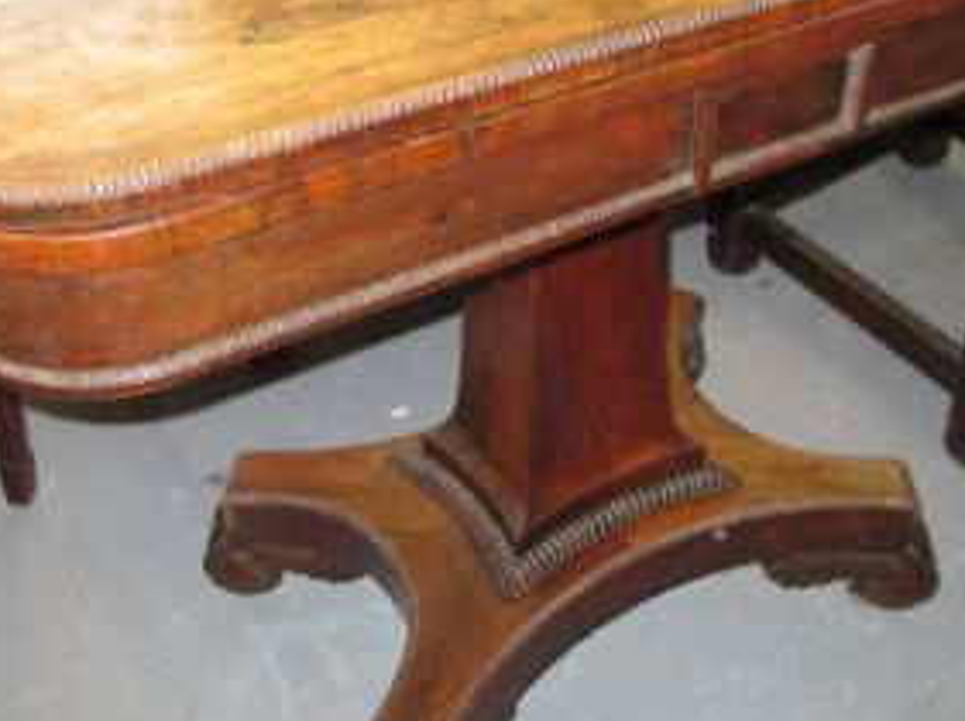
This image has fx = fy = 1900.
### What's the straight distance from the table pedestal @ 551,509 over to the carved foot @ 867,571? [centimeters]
About 30.5 centimeters.

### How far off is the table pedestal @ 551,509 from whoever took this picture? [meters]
About 1.628 meters.

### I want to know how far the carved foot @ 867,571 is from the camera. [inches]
About 67.1 inches.

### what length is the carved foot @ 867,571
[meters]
About 0.154 meters.

